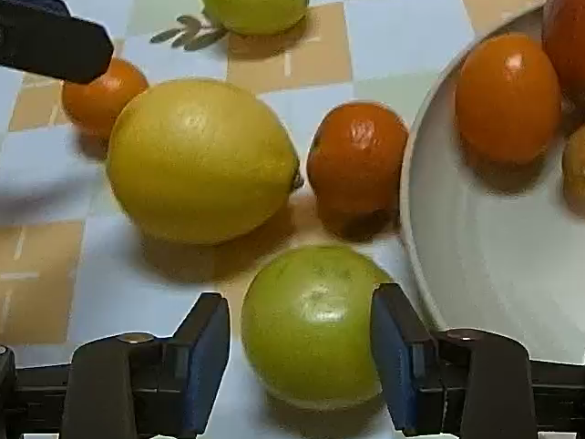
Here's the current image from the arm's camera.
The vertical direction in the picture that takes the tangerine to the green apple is down.
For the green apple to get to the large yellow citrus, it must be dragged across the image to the left.
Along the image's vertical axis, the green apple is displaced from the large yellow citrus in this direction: down.
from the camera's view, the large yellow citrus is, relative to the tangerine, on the left.
